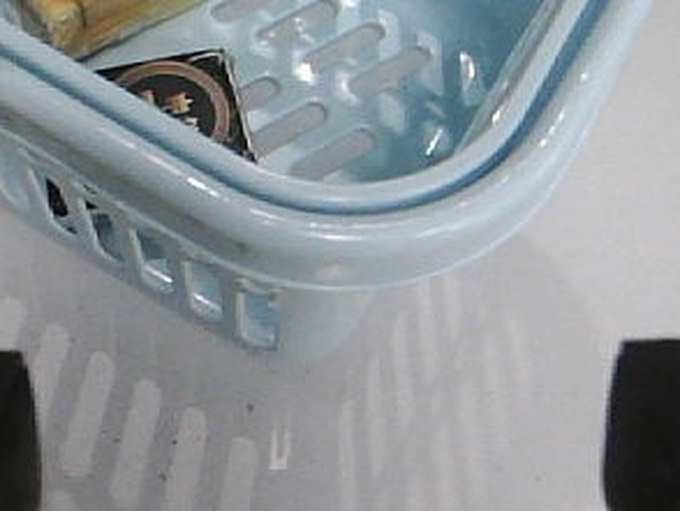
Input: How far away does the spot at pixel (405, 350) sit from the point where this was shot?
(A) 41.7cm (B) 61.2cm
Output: (A)
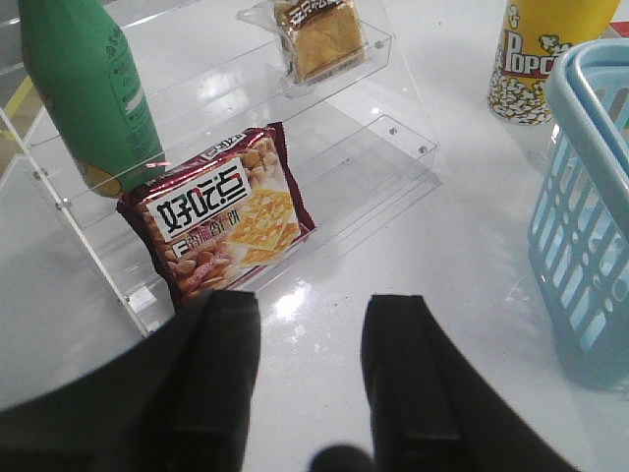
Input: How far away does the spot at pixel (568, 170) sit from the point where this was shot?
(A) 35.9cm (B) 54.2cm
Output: (A)
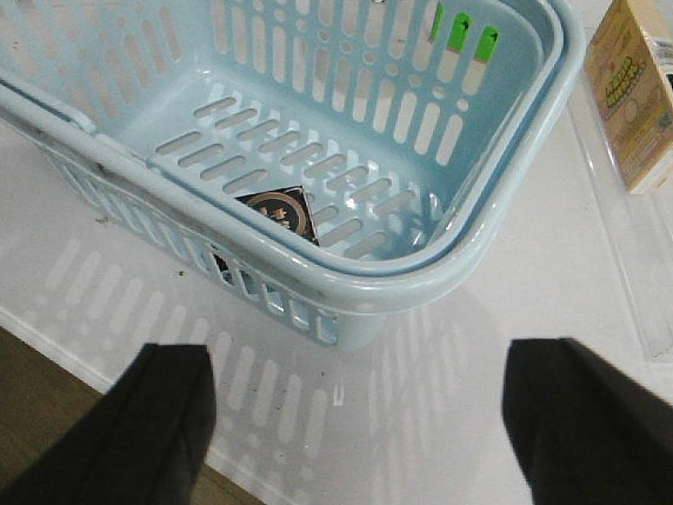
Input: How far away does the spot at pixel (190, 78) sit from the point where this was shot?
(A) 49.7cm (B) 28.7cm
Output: (A)
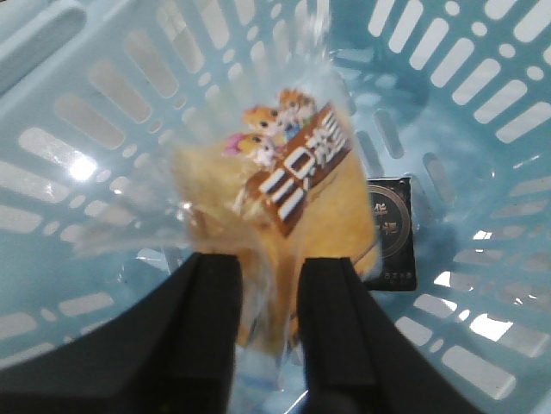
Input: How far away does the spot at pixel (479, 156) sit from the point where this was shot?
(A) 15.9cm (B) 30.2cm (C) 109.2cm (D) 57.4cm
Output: (B)
